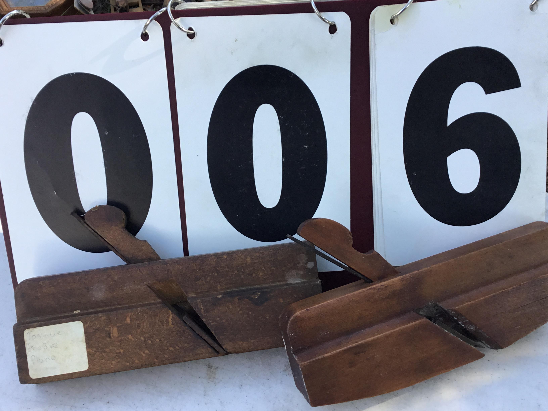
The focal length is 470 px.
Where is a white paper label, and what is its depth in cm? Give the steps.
Position in the image: (56, 349)
Edge pixels: (27, 356), (85, 342)
Size in pixels = sqrt((85 - 27)^2 + (356 - 342)^2) = 60 px
True size ≈ 4.5 cm
Depth = focal length * true size / size in pixels = 470 * 4.5 / 60 = 35.2 cm
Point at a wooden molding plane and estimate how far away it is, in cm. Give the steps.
Position in the image: (155, 306)
Edge pixels: (13, 328), (318, 280)
Size in pixels = sqrt((318 - 13)^2 + (328 - 280)^2) = 309 px
True size ≈ 23.4 cm
Depth = focal length * true size / size in pixels = 470 * 23.4 / 309 = 35.6 cm
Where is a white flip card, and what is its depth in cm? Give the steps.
Position in the image: (263, 126)
Edge pixels: (252, 246), (274, 14)
Size in pixels = sqrt((274 - 252)^2 + (246 - 14)^2) = 233 px
True size ≈ 19.3 cm
Depth = focal length * true size / size in pixels = 470 * 19.3 / 233 = 38.9 cm
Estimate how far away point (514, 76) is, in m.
0.39
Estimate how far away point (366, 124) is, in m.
0.40
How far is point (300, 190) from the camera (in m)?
0.40
